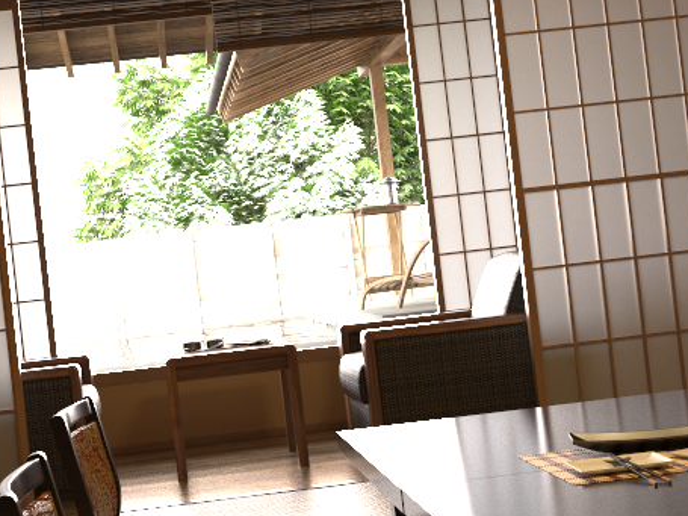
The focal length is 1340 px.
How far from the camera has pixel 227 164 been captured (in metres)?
17.9

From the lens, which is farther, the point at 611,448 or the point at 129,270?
the point at 129,270

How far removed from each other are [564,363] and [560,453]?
5048mm

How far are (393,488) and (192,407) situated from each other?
391cm

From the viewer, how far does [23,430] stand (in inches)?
189

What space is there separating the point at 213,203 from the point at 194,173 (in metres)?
0.65

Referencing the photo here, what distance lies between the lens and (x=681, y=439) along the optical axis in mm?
2760

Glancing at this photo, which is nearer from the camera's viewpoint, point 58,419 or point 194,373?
point 58,419

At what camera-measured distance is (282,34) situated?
264 inches

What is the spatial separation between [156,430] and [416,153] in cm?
1386

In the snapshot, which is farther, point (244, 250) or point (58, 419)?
point (244, 250)

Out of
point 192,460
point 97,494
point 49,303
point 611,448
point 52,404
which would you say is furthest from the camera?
point 49,303

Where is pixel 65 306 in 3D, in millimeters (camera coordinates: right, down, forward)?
(-2615, 456, 12447)

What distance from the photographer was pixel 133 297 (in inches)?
493

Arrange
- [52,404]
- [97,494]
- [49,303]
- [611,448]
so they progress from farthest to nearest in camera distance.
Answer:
1. [49,303]
2. [52,404]
3. [97,494]
4. [611,448]

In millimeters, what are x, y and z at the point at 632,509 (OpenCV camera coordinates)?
(470, 411, 2234)

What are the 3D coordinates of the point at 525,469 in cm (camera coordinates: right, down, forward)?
(36, 42, 272)

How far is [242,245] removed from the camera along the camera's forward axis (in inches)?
499

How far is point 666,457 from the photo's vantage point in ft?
8.54

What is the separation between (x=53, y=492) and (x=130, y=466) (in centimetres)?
381

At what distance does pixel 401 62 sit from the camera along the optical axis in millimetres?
11364

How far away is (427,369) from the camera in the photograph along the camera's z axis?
5347 millimetres

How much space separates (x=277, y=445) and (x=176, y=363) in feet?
3.19
